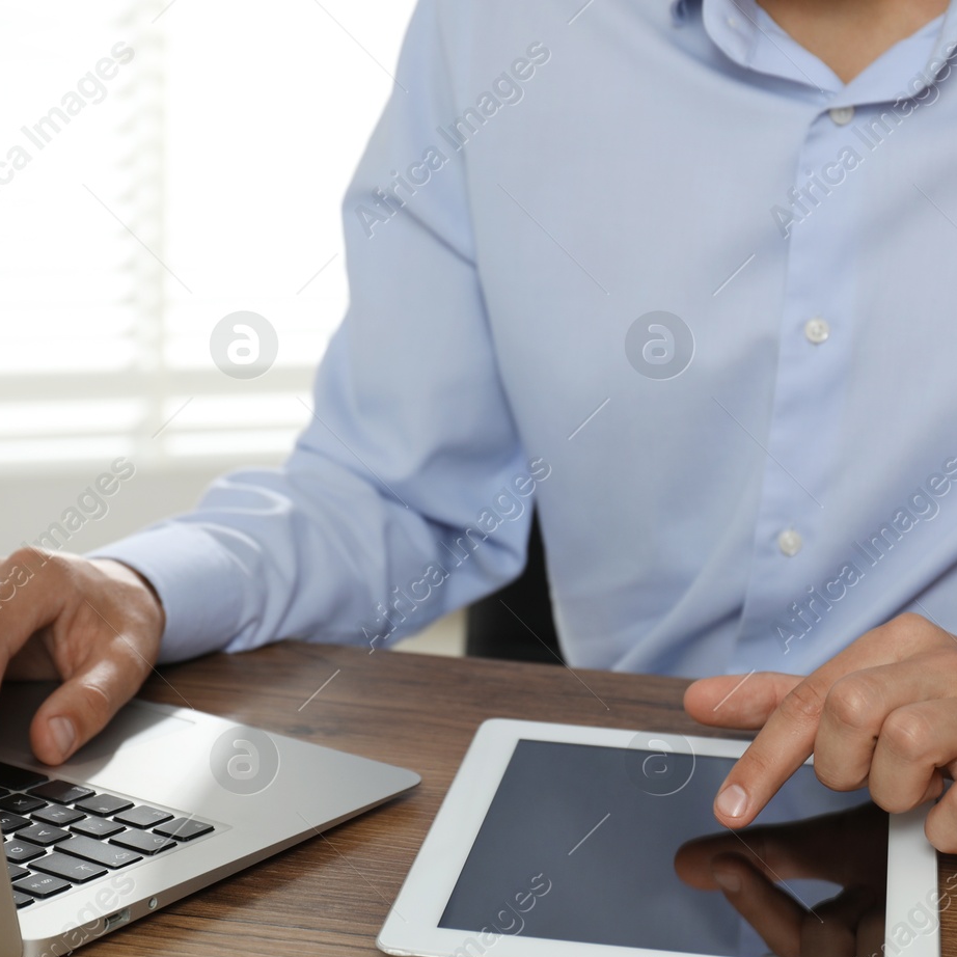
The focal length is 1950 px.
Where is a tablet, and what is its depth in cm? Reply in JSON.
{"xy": [667, 874], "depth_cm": 66.9}
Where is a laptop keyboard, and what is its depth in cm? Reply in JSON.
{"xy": [76, 832], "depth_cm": 68.5}
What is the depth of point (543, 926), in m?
0.636
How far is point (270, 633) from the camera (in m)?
0.944
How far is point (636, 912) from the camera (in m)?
0.643
